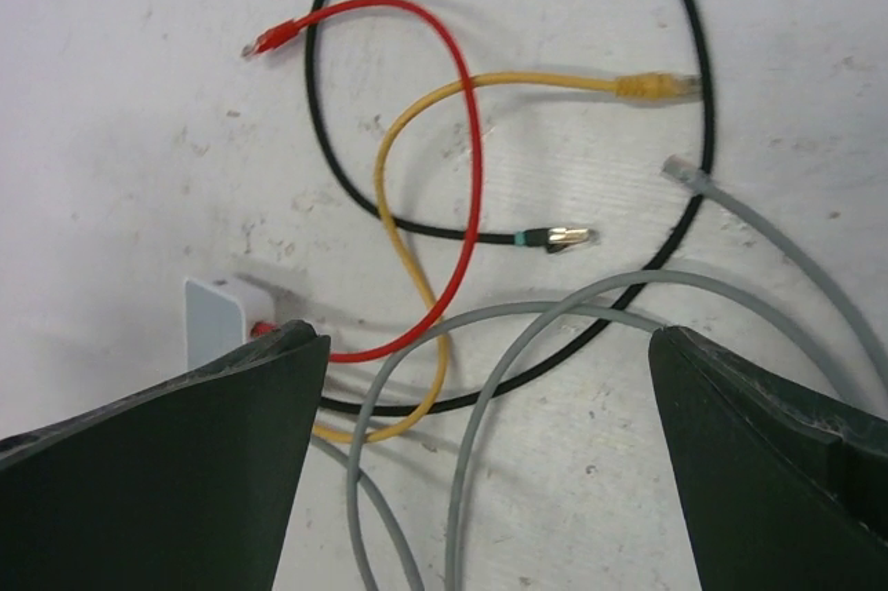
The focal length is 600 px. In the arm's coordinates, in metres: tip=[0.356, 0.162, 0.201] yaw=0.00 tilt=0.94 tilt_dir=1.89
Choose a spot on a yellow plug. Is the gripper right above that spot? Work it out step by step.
Yellow plug: at (654, 84)
Where the gripper would land: (626, 295)
Error right in the picture ~ 0.016 m
Error up in the picture ~ 0.109 m
Picture right, in the arm's axes = (cos(yaw), sin(yaw)) = (cos(0.00), sin(0.00)) = (1.000, 0.000)
Picture up, in the arm's axes = (-sin(yaw), cos(yaw)) = (0.000, 1.000)
Move = error right * picture right + error up * picture up = 0.016 * (1.000, 0.000) + 0.109 * (0.000, 1.000) = (0.016, 0.109) m
Goal = tip + move = (0.356, 0.162) + (0.016, 0.109) = (0.372, 0.271) m
Length of the move = sqrt(0.016**2 + 0.109**2) = 0.110 m
Lined up (within 0.02 m)? 0.110 >= 0.02, so no
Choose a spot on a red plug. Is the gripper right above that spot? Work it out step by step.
Red plug: at (284, 32)
Where the gripper would land: (626, 295)
Error right in the picture ~ -0.226 m
Error up in the picture ~ 0.171 m
Picture right, in the arm's axes = (cos(yaw), sin(yaw)) = (cos(0.00), sin(0.00)) = (1.000, 0.000)
Picture up, in the arm's axes = (-sin(yaw), cos(yaw)) = (0.000, 1.000)
Move = error right * picture right + error up * picture up = -0.226 * (1.000, 0.000) + 0.171 * (0.000, 1.000) = (-0.226, 0.171) m
Goal = tip + move = (0.356, 0.162) + (-0.226, 0.171) = (0.130, 0.333) m
Length of the move = sqrt((-0.226)**2 + 0.171**2) = 0.283 m
Lined up (within 0.02 m)? 0.283 >= 0.02, so no
